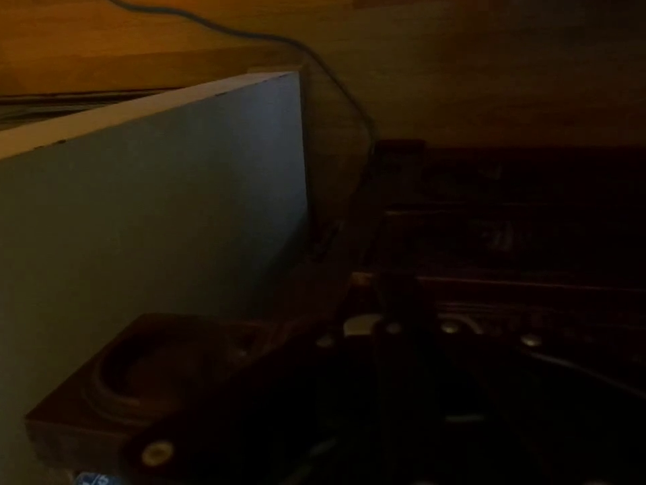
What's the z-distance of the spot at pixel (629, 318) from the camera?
About 38.6 cm from the camera.

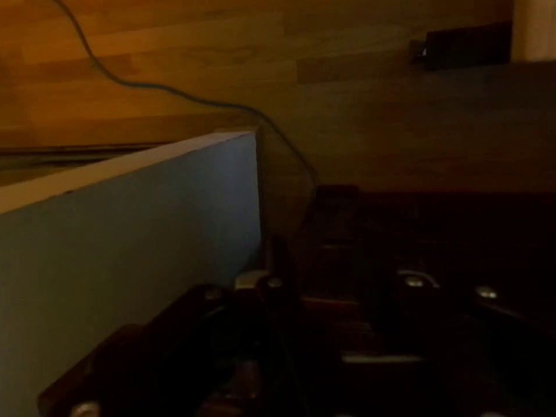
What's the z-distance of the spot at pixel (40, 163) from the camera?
About 99.2 cm from the camera.

